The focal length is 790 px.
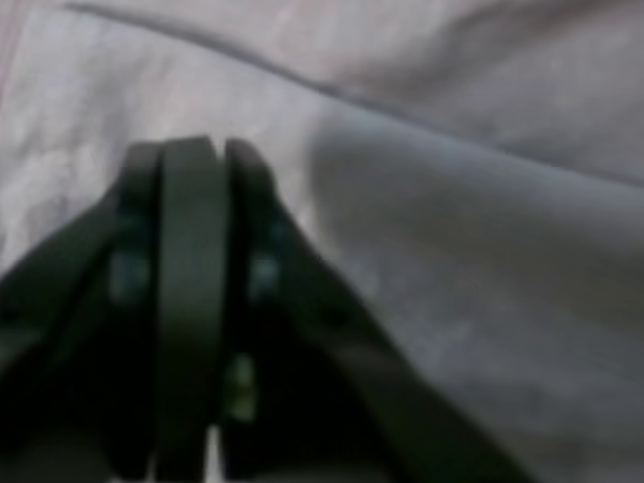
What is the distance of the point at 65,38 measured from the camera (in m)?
0.19

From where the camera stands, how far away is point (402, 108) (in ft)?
0.64

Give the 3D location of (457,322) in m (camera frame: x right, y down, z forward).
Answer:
(0.033, 0.020, 0.207)

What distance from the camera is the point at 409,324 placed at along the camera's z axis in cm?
20.5

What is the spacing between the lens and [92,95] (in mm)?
193

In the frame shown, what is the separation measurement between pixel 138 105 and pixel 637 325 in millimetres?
136

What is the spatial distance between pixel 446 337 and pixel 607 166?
2.22 inches

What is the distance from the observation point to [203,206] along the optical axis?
0.312 feet

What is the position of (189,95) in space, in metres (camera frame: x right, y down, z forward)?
(-0.034, -0.037, 0.194)

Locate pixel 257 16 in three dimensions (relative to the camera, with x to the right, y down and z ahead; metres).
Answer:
(-0.016, -0.055, 0.192)

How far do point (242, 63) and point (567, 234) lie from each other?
0.09m

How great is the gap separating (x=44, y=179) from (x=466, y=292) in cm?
11.1

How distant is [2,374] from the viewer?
0.235 feet

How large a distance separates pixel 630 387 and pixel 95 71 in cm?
15.6

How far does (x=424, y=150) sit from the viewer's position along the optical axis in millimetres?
197

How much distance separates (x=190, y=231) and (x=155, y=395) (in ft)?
0.07

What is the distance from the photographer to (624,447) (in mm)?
213

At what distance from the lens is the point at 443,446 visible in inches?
2.78
